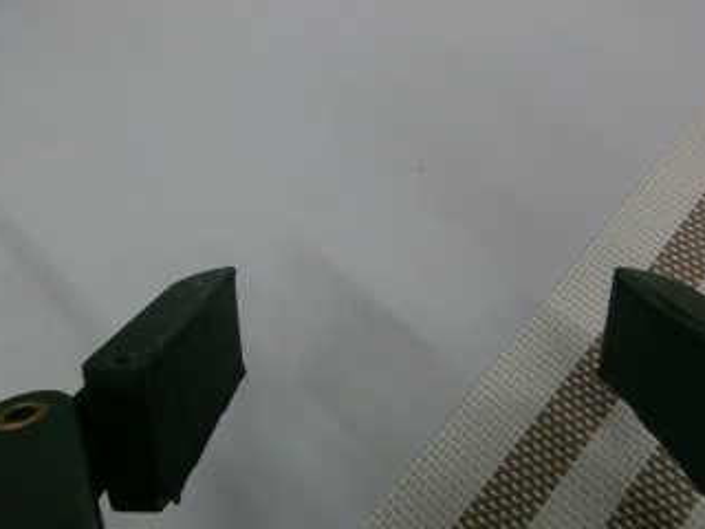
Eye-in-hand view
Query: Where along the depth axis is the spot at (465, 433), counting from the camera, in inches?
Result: 4.3 inches.
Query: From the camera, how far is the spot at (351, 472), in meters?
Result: 0.109 meters.
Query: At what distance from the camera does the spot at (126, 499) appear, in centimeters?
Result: 6.8 centimeters.
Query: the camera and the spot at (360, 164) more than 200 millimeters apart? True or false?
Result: False.
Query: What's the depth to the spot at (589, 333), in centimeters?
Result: 11.2 centimeters.
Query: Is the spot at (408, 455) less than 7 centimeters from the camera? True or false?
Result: False.
